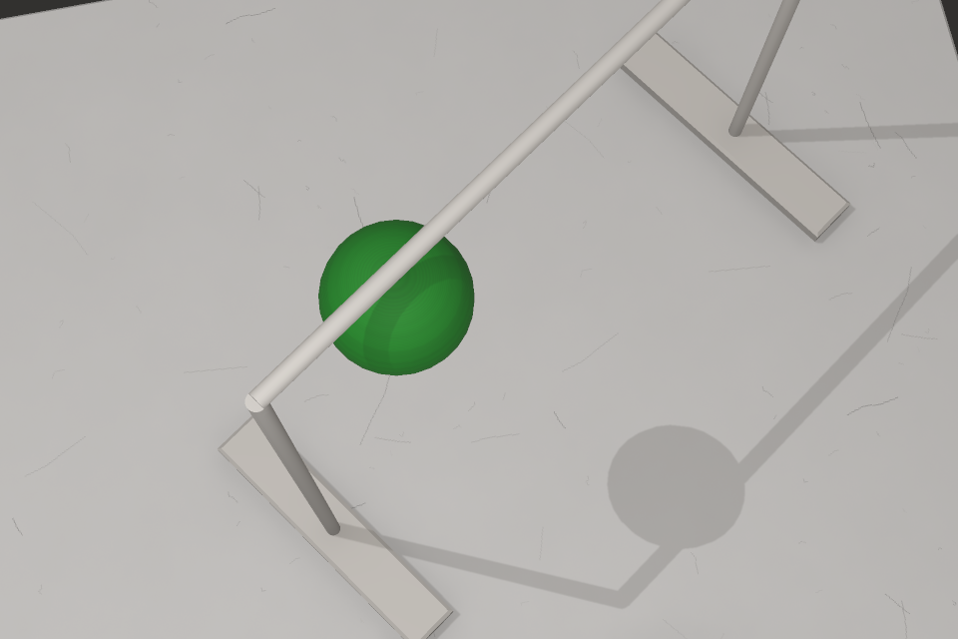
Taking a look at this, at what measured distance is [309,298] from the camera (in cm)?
93.7

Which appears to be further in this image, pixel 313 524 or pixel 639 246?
pixel 639 246

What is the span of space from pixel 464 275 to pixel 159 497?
36.6cm

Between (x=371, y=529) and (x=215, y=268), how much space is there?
0.605 feet

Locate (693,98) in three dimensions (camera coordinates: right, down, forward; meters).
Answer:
(0.130, -0.134, 0.959)

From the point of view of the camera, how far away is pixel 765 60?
2.781ft

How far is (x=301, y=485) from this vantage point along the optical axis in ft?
2.366

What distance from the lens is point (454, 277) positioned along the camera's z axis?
1.973 feet

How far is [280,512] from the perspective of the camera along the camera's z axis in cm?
89.3

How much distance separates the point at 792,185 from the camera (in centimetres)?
94.5

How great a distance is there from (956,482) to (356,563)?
1.137 feet

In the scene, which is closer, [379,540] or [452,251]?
[452,251]

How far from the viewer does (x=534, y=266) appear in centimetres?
94.3

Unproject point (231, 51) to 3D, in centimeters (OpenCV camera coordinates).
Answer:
(-15.3, -16.6, 97.8)

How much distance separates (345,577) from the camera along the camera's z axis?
884mm

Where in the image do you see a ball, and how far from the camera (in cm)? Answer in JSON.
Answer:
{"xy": [407, 309], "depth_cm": 59.0}

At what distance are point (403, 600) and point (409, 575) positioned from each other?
14 mm

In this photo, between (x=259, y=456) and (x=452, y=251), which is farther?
(x=259, y=456)
